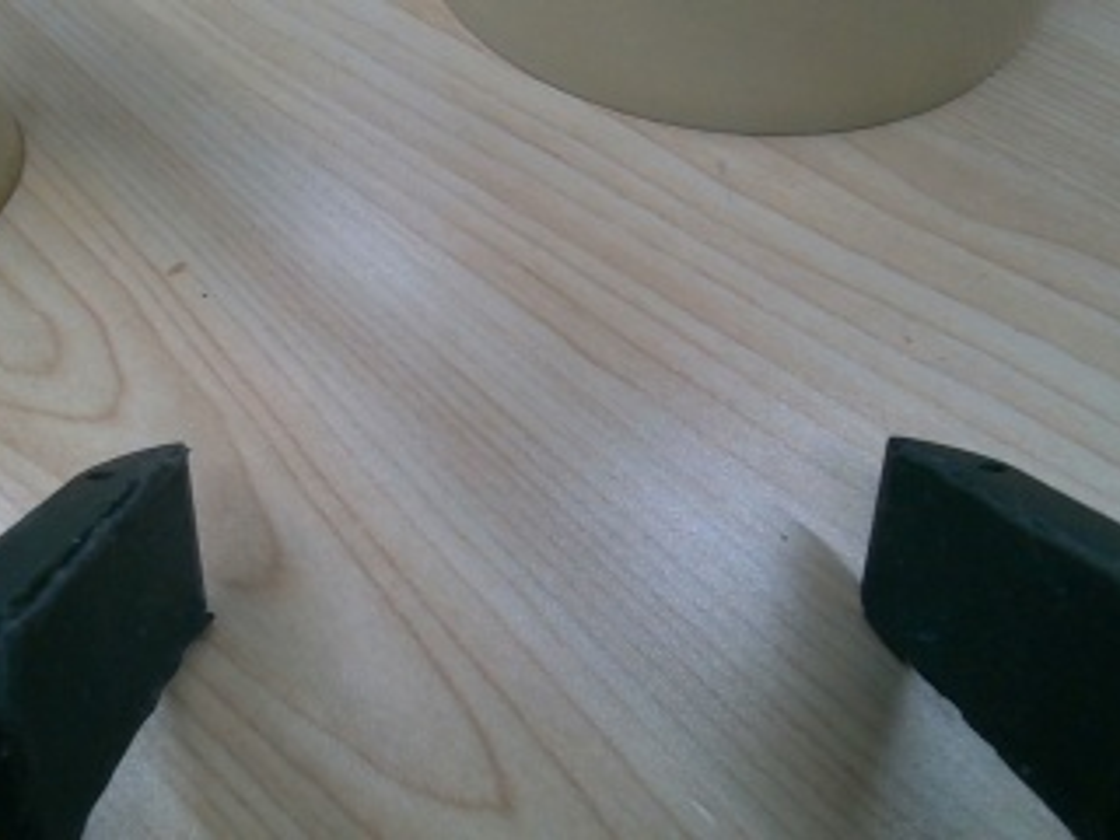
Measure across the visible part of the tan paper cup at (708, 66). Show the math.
True span ~ 9.0 cm
Edges: (519, 66), (999, 66)
Span in pixels = 999 - 519 = 480 px
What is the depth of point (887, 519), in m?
0.084
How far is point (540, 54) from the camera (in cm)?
14.1
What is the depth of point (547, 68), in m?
0.142
